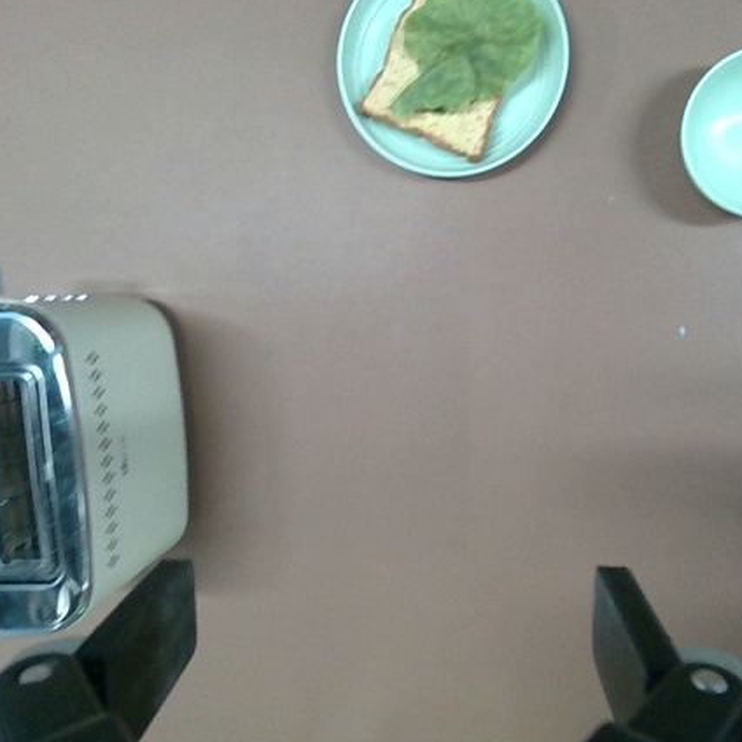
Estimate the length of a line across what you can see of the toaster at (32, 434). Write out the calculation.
Actual span ≈ 25.2 cm
Edges: (24, 300), (44, 632)
Apparent span = √((44 − 24)² + (632 − 300)²) = 333 px
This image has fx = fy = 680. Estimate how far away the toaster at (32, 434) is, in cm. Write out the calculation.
Depth = focal length × actual span ÷ apparent span = 680 × 25.2 ÷ 333 = 51.5 cm
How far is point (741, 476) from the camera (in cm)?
60.9
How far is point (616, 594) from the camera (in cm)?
13.5
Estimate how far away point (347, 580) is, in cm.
65.6
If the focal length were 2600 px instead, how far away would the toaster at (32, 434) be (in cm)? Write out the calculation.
Depth = focal length × actual span ÷ apparent span = 2600 × 25.2 ÷ 333 = 196.8 cm
